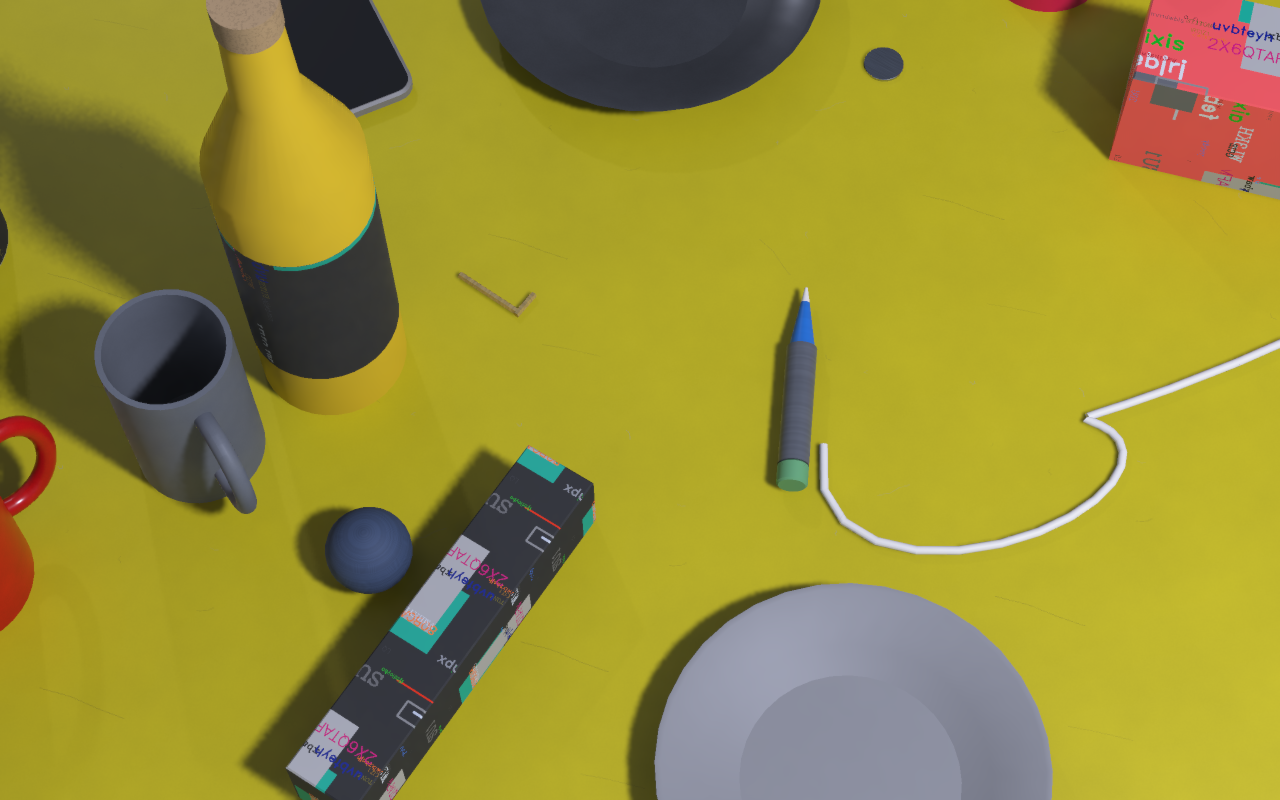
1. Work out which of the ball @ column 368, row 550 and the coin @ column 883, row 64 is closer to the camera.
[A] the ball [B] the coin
A
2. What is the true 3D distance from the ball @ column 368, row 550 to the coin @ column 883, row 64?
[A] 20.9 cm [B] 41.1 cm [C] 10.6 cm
B
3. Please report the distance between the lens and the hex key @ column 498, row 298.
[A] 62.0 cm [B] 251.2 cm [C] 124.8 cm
C
